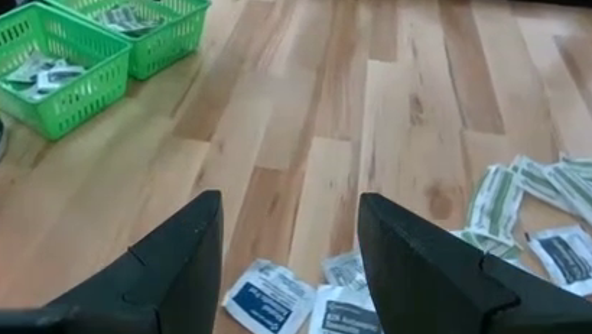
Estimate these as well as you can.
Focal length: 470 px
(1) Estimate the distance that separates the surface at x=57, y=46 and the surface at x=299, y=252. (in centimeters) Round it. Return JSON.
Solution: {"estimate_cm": 35}
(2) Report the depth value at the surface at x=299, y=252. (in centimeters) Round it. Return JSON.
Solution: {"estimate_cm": 35}
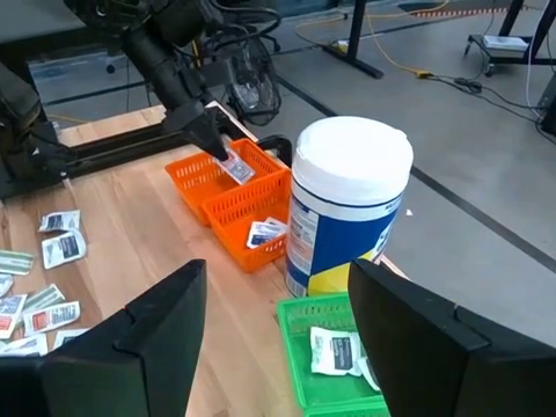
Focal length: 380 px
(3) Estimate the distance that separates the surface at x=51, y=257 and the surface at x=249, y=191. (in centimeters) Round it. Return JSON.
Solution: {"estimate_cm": 29}
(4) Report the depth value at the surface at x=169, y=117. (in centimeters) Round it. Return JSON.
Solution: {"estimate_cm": 45}
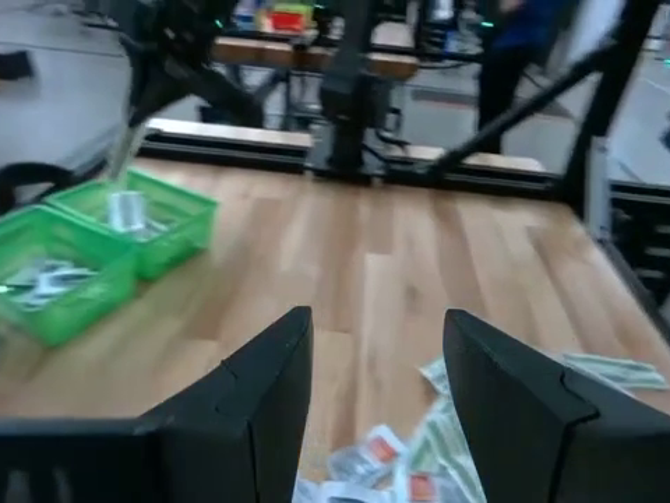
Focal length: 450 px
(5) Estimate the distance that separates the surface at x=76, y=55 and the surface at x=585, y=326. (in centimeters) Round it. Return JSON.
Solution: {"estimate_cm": 562}
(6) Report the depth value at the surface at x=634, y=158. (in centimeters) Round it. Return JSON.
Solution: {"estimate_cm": 287}
